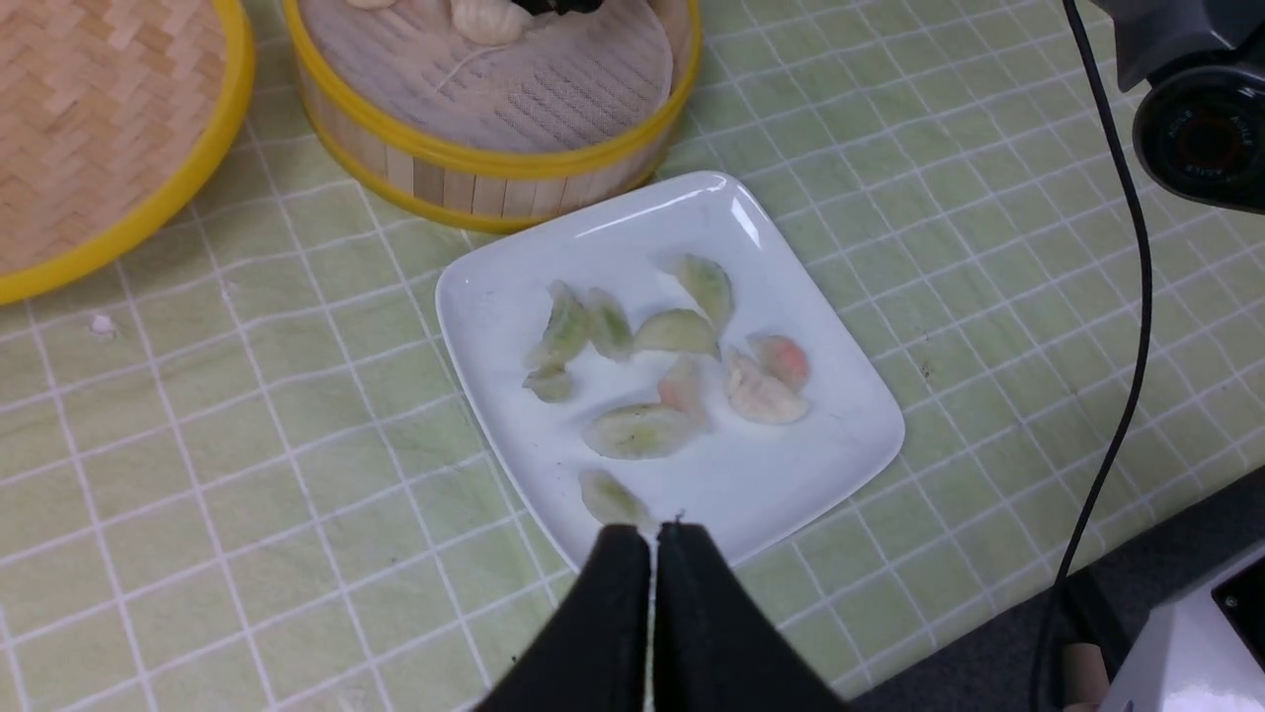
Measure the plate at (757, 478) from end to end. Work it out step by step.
Actual size ≈ 23.6 cm
Edge pixels: (565, 215), (768, 546)
Apparent size = √((768 − 565)² + (546 − 215)²) = 388 px
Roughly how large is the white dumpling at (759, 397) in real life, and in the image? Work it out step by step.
Actual size ≈ 4.8 cm
Edge pixels: (727, 374), (792, 421)
Apparent size = √((792 − 727)² + (421 − 374)²) = 80 px
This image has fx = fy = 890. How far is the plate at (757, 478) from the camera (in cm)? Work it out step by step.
Depth = focal length × actual size / apparent size = 890 × 23.6 / 388 = 54.1 cm
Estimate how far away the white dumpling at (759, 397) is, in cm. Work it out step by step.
Depth = focal length × actual size / apparent size = 890 × 4.8 / 80 = 53.4 cm
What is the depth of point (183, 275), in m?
0.51
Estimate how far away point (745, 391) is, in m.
0.53
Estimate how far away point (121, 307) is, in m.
0.50
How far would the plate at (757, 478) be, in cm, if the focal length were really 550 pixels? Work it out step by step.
Depth = focal length × actual size / apparent size = 550 × 23.6 / 388 = 33.5 cm
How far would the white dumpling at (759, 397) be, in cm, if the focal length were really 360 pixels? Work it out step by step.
Depth = focal length × actual size / apparent size = 360 × 4.8 / 80 = 21.6 cm
